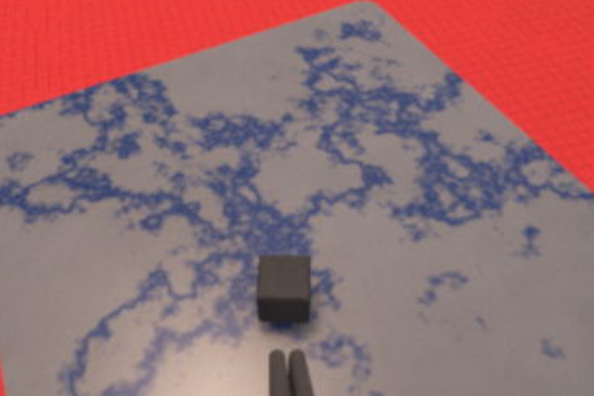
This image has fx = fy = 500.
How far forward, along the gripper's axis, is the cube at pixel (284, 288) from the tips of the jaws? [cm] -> 14.7 cm
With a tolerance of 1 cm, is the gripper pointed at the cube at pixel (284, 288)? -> No
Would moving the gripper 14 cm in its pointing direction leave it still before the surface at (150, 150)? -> Yes
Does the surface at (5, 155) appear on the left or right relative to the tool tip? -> Left
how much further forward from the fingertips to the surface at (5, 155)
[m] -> 0.286 m
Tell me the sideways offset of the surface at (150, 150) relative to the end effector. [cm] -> 9.0 cm left
